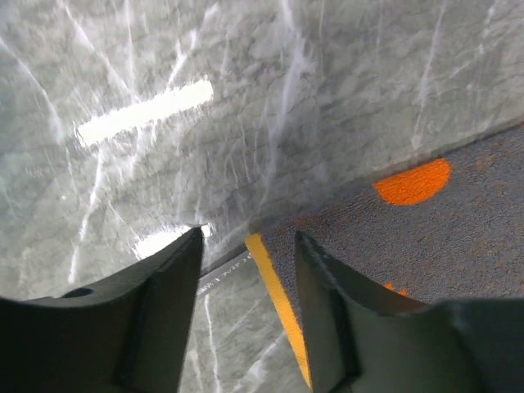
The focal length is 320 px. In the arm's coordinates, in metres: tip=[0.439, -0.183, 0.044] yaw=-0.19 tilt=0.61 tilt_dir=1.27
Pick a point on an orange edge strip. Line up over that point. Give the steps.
Orange edge strip: pixel (255, 246)
Going straight down, the gripper lands at: (246, 215)
Gap right in the picture ≈ 0.004 m
Gap up in the picture ≈ -0.017 m
Picture right, in the arm's axes = (cos(yaw), sin(yaw)) = (cos(-0.19), sin(-0.19)) = (0.982, -0.189)
Picture up, in the arm's axes = (-sin(yaw), cos(yaw)) = (0.189, 0.982)
Move = gap right × picture right + gap up × picture up = 0.004 × (0.982, -0.189) + (-0.017) × (0.189, 0.982) = (0.001, -0.017) m
Target = tip + move = (0.439, -0.183) + (0.001, -0.017) = (0.440, -0.200) m
Length of the move = √(0.001² + (-0.017)²) = 0.017 m
Lined up already (within 0.02 m)? 0.017 < 0.02, so yes
